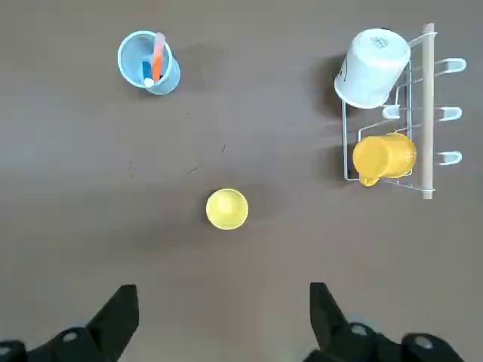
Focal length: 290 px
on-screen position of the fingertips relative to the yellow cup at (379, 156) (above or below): Below
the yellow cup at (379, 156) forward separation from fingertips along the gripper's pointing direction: 298 millimetres
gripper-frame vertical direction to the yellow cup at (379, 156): Up
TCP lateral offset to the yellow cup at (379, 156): Right by 217 millimetres
